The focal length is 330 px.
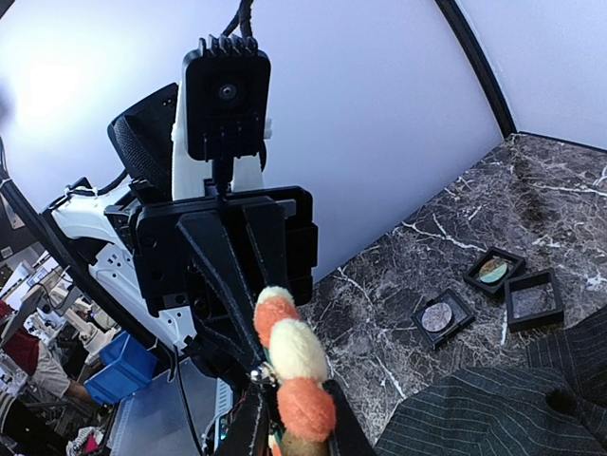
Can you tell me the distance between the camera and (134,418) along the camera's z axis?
25.19 inches

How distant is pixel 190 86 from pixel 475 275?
1.433 feet

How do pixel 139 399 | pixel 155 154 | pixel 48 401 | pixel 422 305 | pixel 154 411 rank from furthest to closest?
1. pixel 48 401
2. pixel 139 399
3. pixel 154 411
4. pixel 422 305
5. pixel 155 154

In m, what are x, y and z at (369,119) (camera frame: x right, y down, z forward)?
(0.144, -0.212, 0.595)

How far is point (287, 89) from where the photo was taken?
0.56m

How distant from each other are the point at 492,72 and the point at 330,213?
0.49 m

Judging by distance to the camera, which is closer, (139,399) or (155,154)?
(155,154)

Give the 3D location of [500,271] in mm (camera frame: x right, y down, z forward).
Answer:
(278, 57, 377)

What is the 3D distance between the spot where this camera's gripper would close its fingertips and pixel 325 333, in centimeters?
45.1

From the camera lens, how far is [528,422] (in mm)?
168

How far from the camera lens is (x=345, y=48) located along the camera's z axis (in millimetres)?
545

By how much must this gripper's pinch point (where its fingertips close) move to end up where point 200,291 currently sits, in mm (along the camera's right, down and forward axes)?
(-48, -21, 63)

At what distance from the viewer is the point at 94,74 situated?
1.630 ft

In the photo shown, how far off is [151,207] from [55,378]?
274.0 cm

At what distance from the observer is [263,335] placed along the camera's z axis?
0.09m

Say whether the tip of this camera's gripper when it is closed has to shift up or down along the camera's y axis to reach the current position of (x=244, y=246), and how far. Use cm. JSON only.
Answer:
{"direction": "up", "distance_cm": 4.4}

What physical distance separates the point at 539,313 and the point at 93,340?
4.582ft

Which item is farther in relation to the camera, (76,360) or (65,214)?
(76,360)

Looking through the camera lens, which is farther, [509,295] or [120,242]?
[509,295]

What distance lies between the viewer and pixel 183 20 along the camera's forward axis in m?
0.49

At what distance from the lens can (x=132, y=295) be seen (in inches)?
16.81

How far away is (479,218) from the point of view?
0.49 metres

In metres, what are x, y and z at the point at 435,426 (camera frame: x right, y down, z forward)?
(0.145, 0.203, 0.271)

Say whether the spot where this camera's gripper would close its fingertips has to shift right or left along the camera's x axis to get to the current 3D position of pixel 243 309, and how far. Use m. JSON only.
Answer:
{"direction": "left", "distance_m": 0.019}

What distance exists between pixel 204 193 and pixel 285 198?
0.152ft

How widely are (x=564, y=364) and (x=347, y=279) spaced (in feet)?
1.38

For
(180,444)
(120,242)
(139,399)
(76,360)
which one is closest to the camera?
(120,242)
